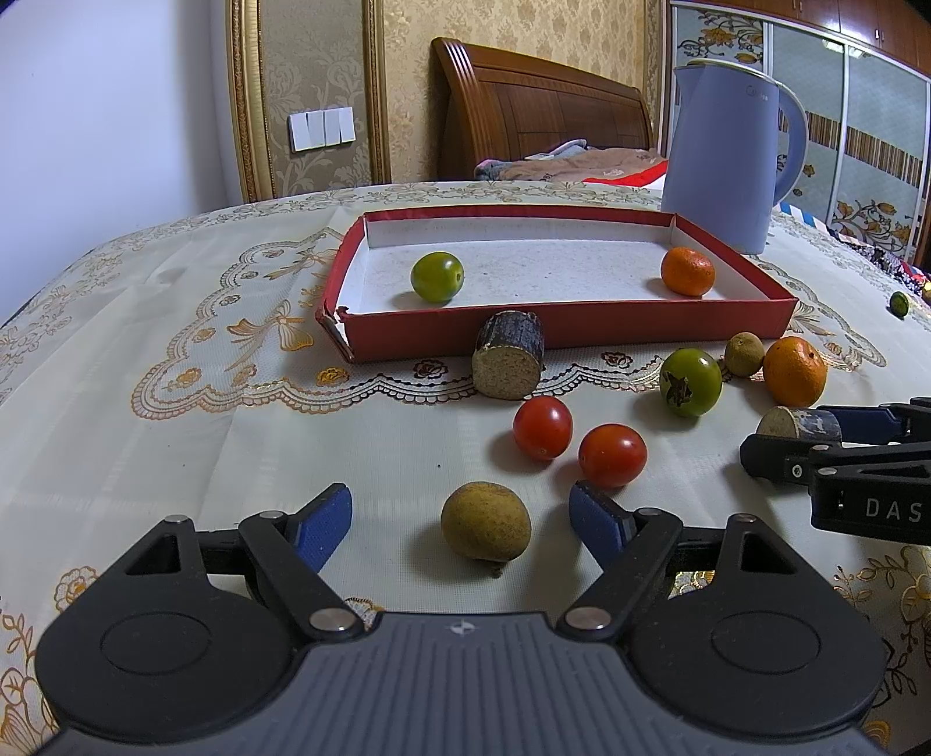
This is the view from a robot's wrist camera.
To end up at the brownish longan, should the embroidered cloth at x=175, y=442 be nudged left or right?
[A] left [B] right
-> B
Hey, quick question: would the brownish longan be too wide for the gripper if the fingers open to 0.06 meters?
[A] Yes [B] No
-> B
